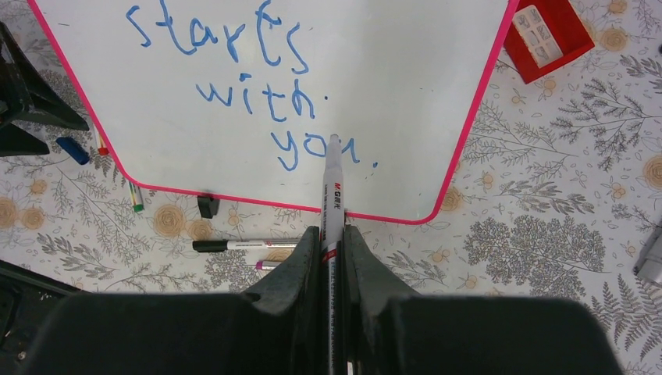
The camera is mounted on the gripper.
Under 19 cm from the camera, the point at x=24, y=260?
nope
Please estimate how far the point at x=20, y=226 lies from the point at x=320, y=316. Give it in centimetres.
49.5
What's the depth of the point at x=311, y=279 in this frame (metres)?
0.094
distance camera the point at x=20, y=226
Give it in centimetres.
41.6
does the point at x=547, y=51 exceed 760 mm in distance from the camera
nope
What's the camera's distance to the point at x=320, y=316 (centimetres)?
10.6
